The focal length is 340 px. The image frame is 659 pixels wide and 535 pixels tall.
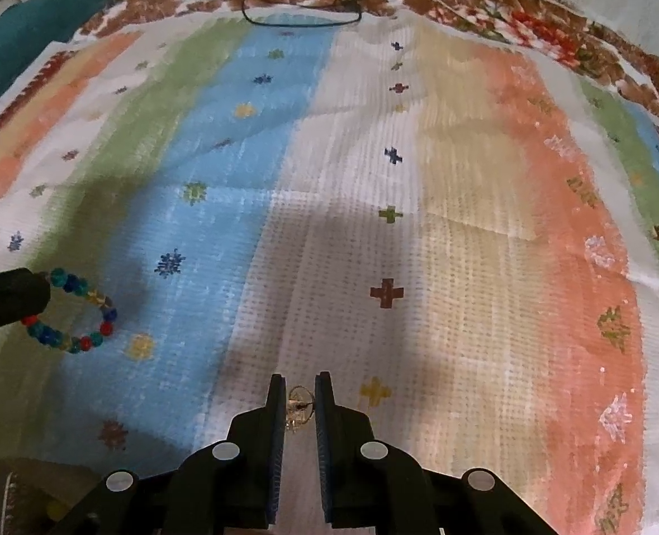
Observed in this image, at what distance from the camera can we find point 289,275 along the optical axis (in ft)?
0.670

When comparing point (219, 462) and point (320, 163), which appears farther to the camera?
point (320, 163)

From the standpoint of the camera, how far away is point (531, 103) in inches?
13.08

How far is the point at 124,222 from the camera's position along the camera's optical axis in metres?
0.228

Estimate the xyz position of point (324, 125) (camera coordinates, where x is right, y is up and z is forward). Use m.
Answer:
(-0.003, 0.118, 0.269)

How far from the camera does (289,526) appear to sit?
13.4 centimetres

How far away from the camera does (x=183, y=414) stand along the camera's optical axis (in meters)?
0.162

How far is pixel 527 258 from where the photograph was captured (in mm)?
215

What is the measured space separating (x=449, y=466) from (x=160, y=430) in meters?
0.157

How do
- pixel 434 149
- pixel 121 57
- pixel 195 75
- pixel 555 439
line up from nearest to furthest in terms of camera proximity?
1. pixel 555 439
2. pixel 434 149
3. pixel 195 75
4. pixel 121 57

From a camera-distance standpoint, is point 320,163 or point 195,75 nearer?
point 320,163

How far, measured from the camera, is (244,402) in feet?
0.547

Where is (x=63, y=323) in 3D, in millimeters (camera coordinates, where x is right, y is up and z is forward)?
(-184, -34, 185)

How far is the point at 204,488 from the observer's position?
59mm

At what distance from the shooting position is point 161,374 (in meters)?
0.173

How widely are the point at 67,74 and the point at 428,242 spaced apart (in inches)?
24.68

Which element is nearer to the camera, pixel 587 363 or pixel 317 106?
pixel 587 363

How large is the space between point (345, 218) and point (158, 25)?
0.551 metres

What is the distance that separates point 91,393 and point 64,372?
2.9 cm

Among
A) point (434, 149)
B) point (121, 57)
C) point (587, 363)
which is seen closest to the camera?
point (587, 363)

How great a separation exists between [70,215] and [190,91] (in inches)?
7.13

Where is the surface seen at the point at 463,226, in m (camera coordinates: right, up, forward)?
(0.092, 0.030, 0.224)

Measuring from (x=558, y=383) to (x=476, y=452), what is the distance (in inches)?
2.94
